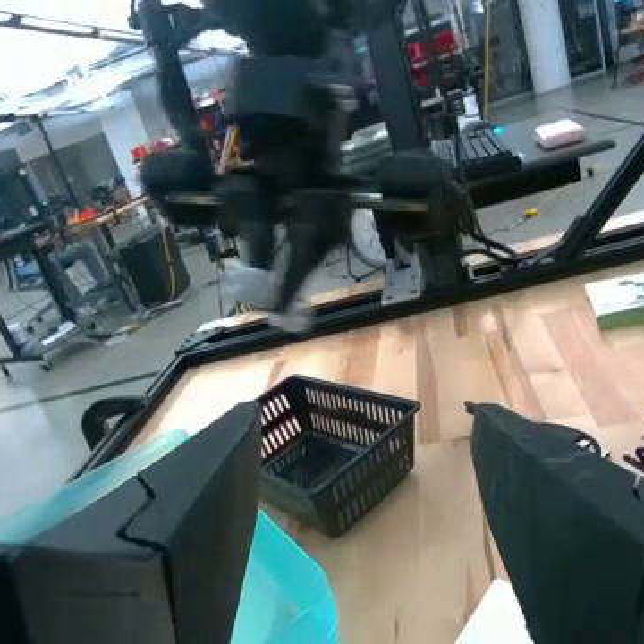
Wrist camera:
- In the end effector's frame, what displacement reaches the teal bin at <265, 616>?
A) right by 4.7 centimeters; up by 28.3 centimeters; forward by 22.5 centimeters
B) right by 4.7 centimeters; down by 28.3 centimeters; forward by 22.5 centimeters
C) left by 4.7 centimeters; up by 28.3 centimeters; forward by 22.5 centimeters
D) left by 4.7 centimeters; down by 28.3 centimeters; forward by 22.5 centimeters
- D
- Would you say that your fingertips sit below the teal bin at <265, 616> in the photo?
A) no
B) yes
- A
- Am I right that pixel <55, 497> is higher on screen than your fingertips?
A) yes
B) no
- B
